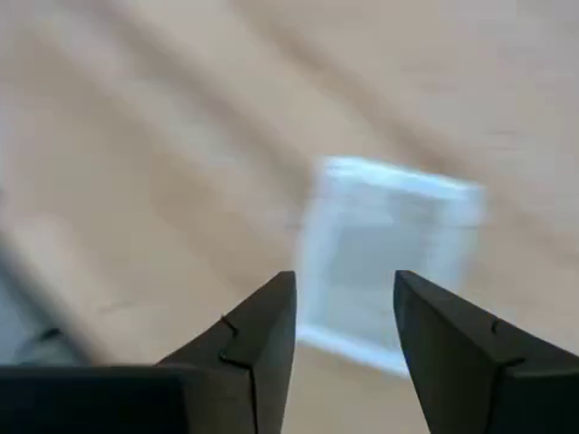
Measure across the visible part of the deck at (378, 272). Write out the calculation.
Actual span ≈ 10.1 cm
Endpoints: (354, 359), (407, 169)
Apparent span = √((407 - 354)² + (359 - 169)²) = 197 px
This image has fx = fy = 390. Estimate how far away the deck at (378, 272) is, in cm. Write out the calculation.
Distance from the camera = focal length · actual span / apparent span = 390 · 10.1 / 197 = 20.0 cm
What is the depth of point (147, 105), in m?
0.241
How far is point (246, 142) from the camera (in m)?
0.220
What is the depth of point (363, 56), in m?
0.198
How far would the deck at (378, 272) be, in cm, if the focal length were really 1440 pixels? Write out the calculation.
Distance from the camera = focal length · actual span / apparent span = 1440 · 10.1 / 197 = 73.8 cm
